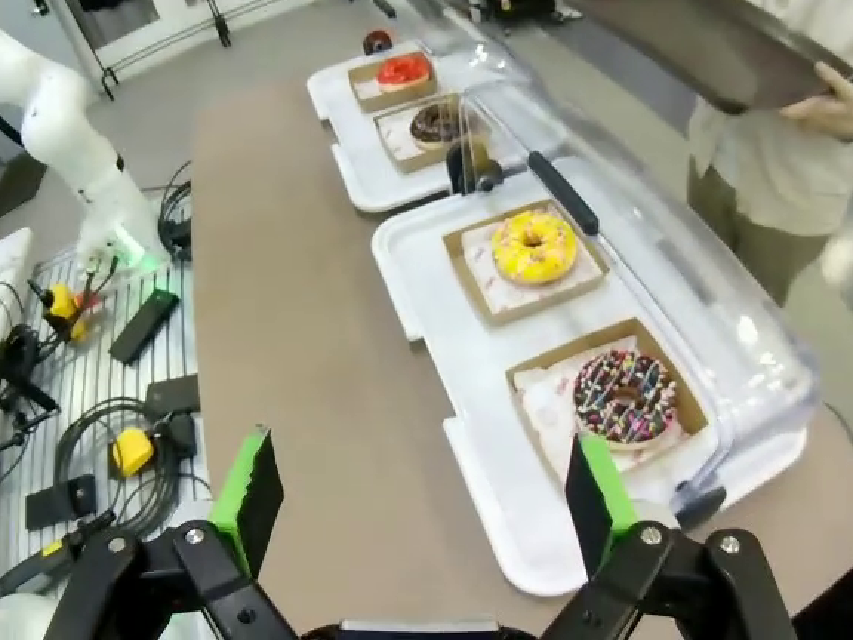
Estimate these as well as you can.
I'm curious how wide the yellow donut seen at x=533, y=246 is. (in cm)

9.1 centimeters

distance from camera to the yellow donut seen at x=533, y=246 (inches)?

22.8 inches

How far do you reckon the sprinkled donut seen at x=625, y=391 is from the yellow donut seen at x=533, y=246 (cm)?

20.6 centimeters

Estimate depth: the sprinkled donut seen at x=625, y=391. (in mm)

432 millimeters

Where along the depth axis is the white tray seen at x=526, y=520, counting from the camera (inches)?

16.4 inches

